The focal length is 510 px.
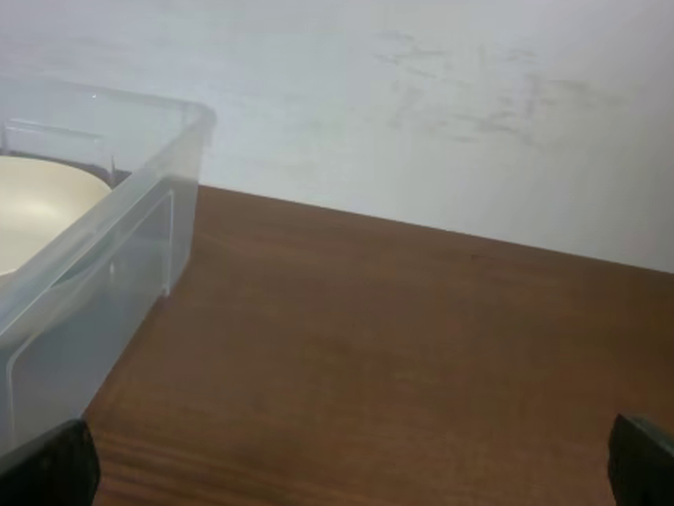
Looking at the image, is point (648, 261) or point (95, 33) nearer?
point (95, 33)

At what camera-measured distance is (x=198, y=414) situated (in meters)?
0.318

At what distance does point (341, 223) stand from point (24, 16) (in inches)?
16.71

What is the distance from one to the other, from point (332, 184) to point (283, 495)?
0.410 metres

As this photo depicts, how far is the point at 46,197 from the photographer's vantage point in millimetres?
414

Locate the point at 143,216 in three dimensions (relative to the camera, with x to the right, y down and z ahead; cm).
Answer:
(-11.9, -2.3, 31.6)

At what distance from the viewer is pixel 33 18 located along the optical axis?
1.874ft

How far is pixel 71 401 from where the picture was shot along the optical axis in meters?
0.284

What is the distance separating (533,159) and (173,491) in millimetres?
504

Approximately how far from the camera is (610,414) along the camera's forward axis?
0.378 metres

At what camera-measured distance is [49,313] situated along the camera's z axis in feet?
0.739

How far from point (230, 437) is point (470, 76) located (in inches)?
17.49

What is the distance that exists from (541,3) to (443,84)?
12.1 cm

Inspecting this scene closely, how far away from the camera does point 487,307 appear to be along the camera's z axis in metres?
0.487

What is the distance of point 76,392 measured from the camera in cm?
28.6

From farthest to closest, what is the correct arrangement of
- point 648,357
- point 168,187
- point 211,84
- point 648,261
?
point 648,261, point 211,84, point 648,357, point 168,187

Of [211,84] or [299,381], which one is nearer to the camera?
[299,381]

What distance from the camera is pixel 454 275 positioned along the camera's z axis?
532 mm

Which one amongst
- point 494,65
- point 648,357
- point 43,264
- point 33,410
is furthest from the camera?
point 494,65

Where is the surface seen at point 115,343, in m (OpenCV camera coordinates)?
(-0.144, 0.059, 0.330)

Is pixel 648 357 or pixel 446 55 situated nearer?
pixel 648 357

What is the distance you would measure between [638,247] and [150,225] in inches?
22.45

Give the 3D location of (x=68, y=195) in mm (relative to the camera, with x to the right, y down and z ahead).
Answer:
(-215, -46, 409)
